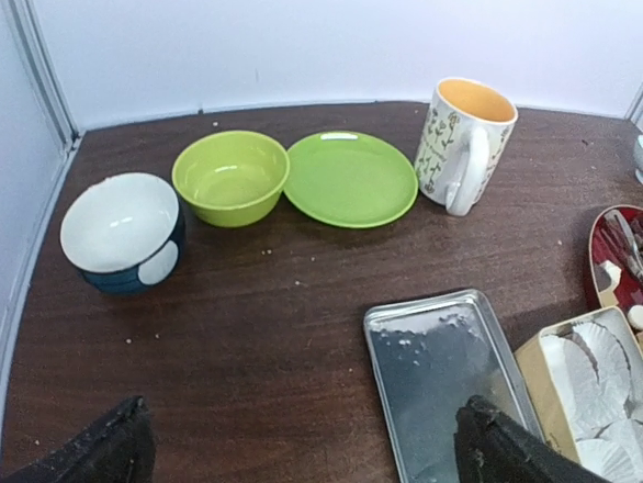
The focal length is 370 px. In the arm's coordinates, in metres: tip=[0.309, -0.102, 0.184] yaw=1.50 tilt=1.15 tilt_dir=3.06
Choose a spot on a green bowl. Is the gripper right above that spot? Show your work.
Green bowl: pixel (229, 175)
Spot straight below the gripper: (298, 469)
Gap right in the image ≈ -0.079 m
Gap up in the image ≈ 0.282 m
Image right, in the arm's axes = (cos(yaw), sin(yaw)) = (cos(1.50), sin(1.50)) = (0.071, 0.997)
Image up, in the arm's axes = (-sin(yaw), cos(yaw)) = (-0.997, 0.071)
Move = gap right · image right + gap up · image up = -0.079 · (0.071, 0.997) + 0.282 · (-0.997, 0.071) = (-0.287, -0.059) m
New position = tip + move = (0.309, -0.102) + (-0.287, -0.059) = (0.022, -0.161) m
Distance to move = √((-0.287)² + (-0.059)²) = 0.293 m
Lined up (within 0.02 m)? 0.293 ≥ 0.02, so no
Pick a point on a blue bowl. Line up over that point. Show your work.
Blue bowl: pixel (122, 231)
Spot straight below the gripper: (298, 469)
Gap right in the image ≈ -0.174 m
Gap up in the image ≈ 0.194 m
Image right, in the arm's axes = (cos(yaw), sin(yaw)) = (cos(1.50), sin(1.50)) = (0.071, 0.997)
Image up, in the arm's axes = (-sin(yaw), cos(yaw)) = (-0.997, 0.071)
Move = gap right · image right + gap up · image up = -0.174 · (0.071, 0.997) + 0.194 · (-0.997, 0.071) = (-0.206, -0.160) m
New position = tip + move = (0.309, -0.102) + (-0.206, -0.160) = (0.103, -0.262) m
Distance to move = √((-0.206)² + (-0.160)²) = 0.261 m
Lined up already (within 0.02 m)? 0.261 ≥ 0.02, so no
